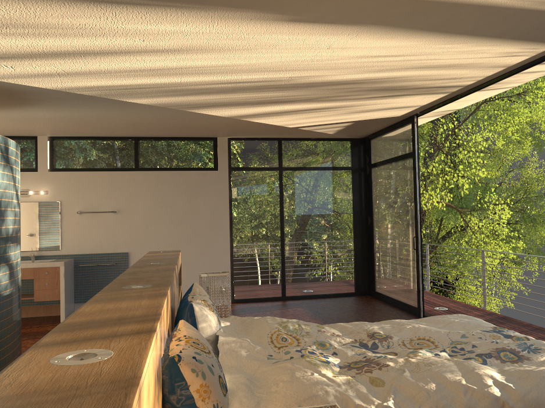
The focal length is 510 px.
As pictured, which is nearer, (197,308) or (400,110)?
(197,308)

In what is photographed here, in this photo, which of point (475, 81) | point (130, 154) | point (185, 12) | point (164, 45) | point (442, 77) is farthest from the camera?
point (130, 154)

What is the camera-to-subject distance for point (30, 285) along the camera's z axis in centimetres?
714

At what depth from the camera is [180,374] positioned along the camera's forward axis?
5.69 ft

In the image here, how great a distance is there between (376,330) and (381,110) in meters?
3.02

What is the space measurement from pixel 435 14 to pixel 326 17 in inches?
22.9

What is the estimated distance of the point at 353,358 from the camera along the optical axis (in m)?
2.47

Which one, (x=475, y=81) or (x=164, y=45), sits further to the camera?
(x=475, y=81)

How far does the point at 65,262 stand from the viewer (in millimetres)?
6792

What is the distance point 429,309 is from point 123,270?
4.23m

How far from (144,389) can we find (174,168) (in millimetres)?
6619

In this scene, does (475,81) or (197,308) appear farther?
(475,81)

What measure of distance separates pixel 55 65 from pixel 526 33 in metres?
2.66

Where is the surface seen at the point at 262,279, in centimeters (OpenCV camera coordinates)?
(-14, 114, 776)

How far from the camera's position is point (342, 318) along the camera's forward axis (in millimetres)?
6348

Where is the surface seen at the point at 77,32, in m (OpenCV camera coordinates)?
(-0.72, -0.63, 1.93)

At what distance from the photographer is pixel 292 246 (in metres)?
7.85

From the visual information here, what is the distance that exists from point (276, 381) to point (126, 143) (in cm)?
604

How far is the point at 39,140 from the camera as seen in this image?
723cm

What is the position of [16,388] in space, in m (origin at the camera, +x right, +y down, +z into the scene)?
(-0.50, 0.36, 1.04)

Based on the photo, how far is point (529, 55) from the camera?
3757mm

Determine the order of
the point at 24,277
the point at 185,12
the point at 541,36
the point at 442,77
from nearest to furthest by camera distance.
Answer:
1. the point at 185,12
2. the point at 541,36
3. the point at 442,77
4. the point at 24,277

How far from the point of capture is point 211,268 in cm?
754
